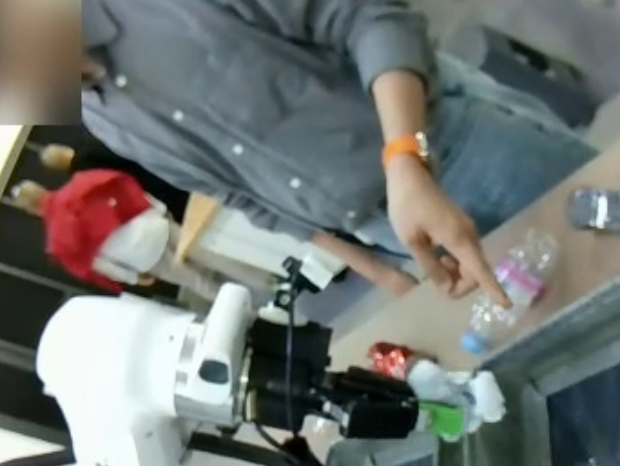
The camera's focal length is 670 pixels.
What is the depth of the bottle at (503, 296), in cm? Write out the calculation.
Real size ≈ 16.7 cm
Opposite edges: (462, 342), (554, 241)
Apparent size = √((554 − 462)² + (342 − 241)²) = 137 px
Distance from the camera = focal length × real size / apparent size = 670 × 16.7 / 137 = 81.7 cm
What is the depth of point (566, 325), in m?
0.606
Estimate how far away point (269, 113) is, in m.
0.873
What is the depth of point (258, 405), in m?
0.513
